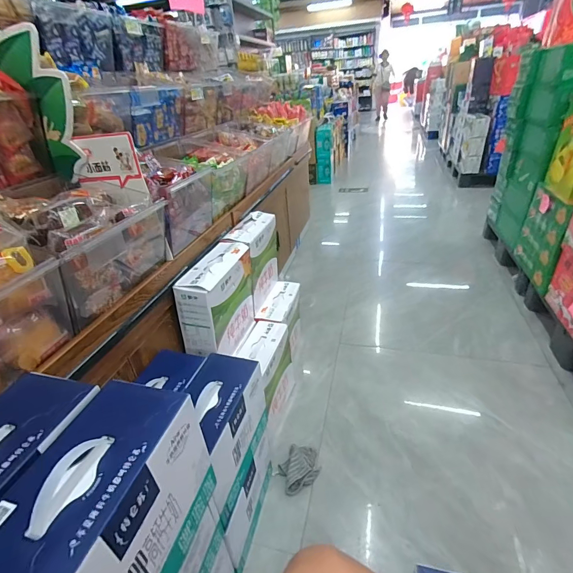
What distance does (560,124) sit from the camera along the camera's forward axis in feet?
4.472

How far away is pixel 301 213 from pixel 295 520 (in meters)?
1.601

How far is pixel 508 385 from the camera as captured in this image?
1.162 meters

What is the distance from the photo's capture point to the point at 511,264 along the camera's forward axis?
5.565ft

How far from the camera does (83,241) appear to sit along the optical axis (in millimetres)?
559

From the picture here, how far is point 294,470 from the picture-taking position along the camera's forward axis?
95.6 cm

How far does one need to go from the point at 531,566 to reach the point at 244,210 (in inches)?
48.42

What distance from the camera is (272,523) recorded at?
0.867 metres

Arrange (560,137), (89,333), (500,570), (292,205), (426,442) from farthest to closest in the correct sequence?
(292,205) → (560,137) → (426,442) → (500,570) → (89,333)

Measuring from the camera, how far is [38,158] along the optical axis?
0.746 metres

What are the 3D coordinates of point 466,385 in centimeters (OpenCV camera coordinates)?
(62.0, 34.2, 116.7)

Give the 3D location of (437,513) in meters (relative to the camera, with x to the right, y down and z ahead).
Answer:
(0.375, 0.565, 0.841)

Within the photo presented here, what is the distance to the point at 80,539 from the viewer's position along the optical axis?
0.318 m

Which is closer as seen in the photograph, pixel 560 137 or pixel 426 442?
pixel 426 442

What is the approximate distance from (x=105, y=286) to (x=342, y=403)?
83.2 cm

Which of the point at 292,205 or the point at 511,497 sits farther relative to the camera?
the point at 292,205

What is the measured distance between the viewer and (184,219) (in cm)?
87.9

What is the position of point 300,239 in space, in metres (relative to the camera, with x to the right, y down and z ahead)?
(0.087, -0.293, 2.113)

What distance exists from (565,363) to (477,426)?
1.516 feet

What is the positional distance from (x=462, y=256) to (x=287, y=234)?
3.563 ft

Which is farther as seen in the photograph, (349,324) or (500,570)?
(349,324)

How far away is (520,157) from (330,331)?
128.5 centimetres

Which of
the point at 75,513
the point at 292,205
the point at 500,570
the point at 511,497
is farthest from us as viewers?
the point at 292,205
